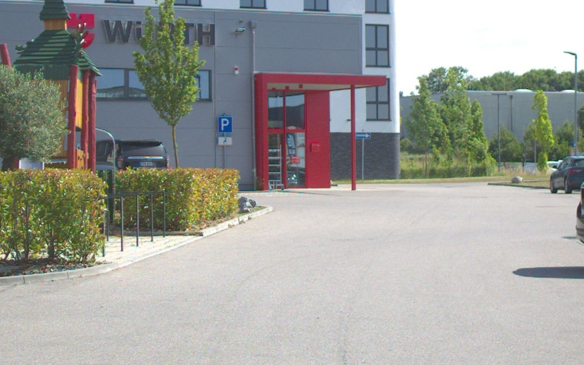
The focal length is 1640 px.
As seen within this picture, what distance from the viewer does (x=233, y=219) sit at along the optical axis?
109 feet

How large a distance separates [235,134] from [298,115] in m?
6.14

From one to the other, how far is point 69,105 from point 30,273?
8509 millimetres

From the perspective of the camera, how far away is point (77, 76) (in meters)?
33.8

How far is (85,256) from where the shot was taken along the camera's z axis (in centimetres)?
2014

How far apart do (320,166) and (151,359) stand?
54.8 m

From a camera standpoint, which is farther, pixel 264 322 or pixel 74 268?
pixel 74 268

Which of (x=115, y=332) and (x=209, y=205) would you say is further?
(x=209, y=205)

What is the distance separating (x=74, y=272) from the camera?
1869 centimetres

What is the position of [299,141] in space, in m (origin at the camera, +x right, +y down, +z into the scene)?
(0.29, -1.66, 66.55)

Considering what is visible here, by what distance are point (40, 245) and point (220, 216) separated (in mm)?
11454

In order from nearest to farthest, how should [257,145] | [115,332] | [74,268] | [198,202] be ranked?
1. [115,332]
2. [74,268]
3. [198,202]
4. [257,145]

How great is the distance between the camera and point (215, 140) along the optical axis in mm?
60555

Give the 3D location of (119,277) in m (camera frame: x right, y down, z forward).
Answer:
(-2.00, 1.09, 18.93)

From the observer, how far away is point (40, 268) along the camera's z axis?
65.1 ft

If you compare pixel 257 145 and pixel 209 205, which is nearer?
pixel 209 205

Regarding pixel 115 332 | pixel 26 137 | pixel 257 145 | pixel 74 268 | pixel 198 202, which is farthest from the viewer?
pixel 257 145

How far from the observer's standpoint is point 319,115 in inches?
2636

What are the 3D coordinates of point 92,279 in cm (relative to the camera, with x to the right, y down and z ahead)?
(-228, 110, 1872)

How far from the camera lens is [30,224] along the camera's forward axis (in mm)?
20383

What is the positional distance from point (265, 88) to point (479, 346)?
1909 inches

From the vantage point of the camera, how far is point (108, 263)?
2017 cm

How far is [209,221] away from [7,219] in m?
10.3
